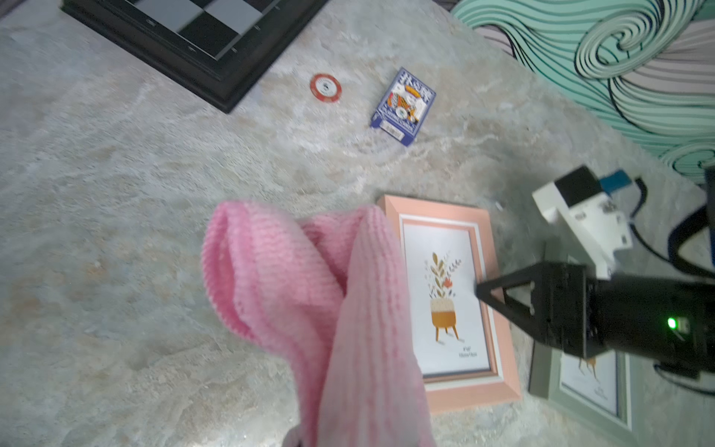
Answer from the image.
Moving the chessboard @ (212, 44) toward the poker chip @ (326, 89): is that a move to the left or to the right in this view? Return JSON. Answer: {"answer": "right"}
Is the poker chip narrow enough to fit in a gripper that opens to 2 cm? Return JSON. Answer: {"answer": false}
